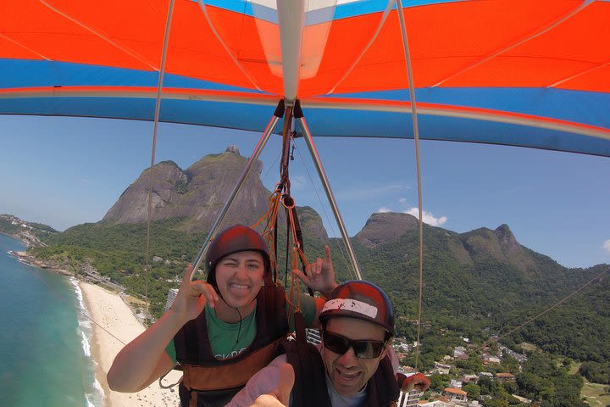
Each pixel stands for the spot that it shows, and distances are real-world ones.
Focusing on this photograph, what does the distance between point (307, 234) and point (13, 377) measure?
70.1 feet

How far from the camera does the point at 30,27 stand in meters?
2.27

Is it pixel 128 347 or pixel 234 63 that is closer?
pixel 128 347

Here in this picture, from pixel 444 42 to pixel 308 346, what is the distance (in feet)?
6.26

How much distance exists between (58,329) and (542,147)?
37916mm

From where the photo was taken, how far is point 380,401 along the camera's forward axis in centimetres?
109

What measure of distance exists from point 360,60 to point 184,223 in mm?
58528

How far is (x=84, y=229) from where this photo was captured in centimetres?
6919

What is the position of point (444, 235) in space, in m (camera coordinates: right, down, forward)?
(16.72, 3.81, 44.09)

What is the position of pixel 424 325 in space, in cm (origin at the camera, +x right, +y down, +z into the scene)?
(906, 919, 2778)

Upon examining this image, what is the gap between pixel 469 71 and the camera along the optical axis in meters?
2.45

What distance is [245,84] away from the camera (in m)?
2.93

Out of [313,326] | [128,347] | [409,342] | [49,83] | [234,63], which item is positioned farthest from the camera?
[409,342]

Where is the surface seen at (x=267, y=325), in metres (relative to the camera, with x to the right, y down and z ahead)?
(-0.14, 0.46, 1.38)

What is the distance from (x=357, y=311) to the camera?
102cm

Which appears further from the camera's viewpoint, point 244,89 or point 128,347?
point 244,89

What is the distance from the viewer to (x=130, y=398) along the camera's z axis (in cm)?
2205

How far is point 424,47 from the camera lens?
223cm

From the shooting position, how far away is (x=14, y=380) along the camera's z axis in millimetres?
22656

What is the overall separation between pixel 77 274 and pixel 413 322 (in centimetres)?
4346

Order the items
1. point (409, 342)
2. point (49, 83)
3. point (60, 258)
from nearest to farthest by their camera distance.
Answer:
1. point (49, 83)
2. point (409, 342)
3. point (60, 258)

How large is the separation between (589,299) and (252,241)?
32.2m
